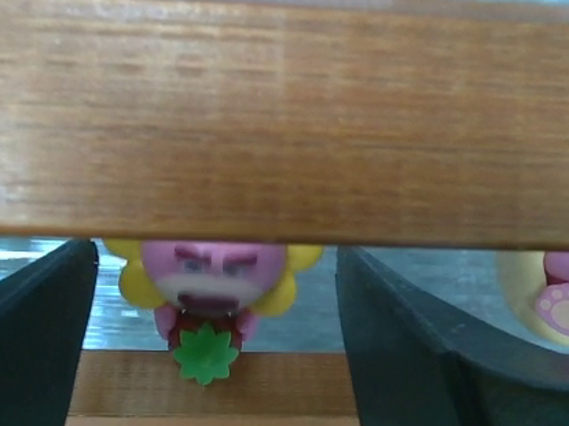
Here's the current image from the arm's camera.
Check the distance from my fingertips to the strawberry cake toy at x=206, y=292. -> Roughly 1.7 cm.
